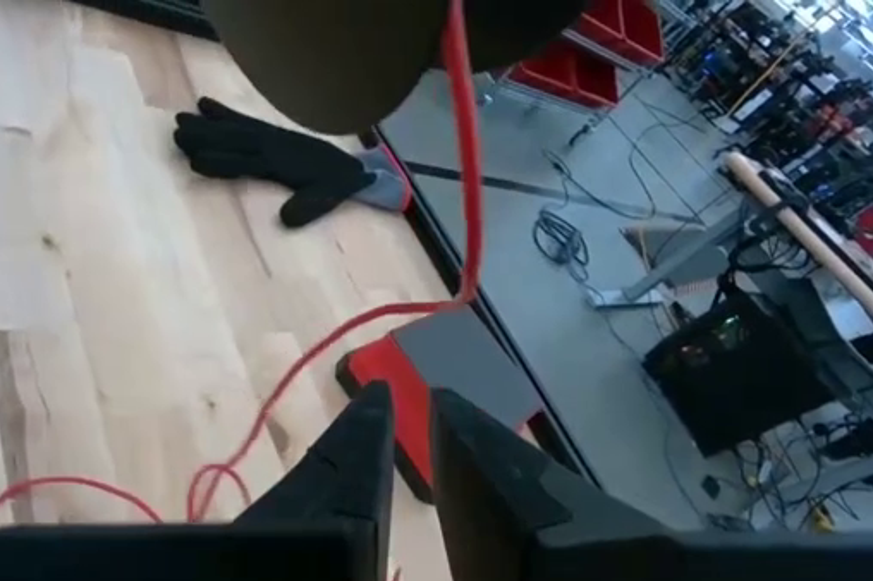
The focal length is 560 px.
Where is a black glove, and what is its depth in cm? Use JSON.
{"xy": [232, 145], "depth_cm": 43.9}
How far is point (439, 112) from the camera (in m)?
2.788
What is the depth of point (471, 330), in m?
0.394
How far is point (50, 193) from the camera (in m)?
0.343
